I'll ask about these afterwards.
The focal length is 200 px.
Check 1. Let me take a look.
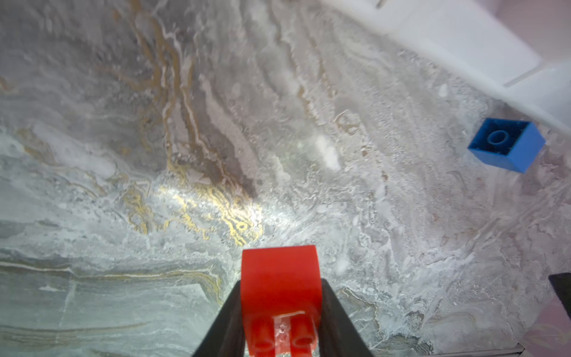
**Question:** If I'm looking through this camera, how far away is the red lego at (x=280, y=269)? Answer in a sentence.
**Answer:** It's about 82 mm away.

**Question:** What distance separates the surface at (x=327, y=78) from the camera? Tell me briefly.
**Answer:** 138 mm, roughly.

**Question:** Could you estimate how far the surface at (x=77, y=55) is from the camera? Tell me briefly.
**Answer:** Somewhere near 98 mm.

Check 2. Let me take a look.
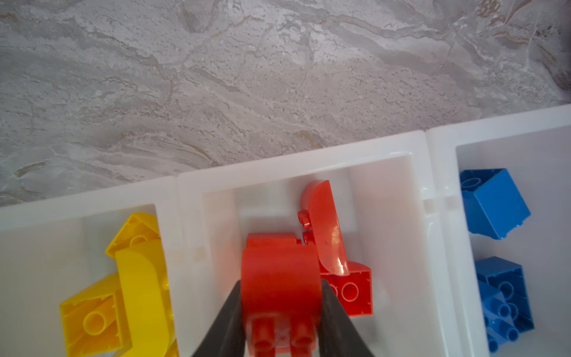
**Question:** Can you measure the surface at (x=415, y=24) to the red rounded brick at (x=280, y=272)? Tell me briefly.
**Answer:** Straight line: 229 mm.

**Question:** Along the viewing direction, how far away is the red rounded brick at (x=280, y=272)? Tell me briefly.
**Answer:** 80 mm or so.

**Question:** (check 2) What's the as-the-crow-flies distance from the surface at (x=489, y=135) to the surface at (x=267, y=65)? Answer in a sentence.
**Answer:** My estimate is 154 mm.

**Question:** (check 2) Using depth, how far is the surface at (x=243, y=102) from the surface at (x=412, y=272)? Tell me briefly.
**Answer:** Just about 160 mm.

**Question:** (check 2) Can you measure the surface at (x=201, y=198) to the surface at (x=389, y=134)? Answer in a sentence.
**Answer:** They're about 164 mm apart.

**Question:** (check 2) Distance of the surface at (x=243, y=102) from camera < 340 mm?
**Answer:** yes

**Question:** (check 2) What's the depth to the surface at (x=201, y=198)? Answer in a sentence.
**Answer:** The surface at (x=201, y=198) sits about 90 mm away.

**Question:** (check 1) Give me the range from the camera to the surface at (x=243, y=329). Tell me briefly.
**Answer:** 82 mm.

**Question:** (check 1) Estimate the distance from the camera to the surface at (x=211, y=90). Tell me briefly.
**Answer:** Close to 120 mm.

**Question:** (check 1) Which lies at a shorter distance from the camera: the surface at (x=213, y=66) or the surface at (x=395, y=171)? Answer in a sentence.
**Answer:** The surface at (x=213, y=66) sits closer.

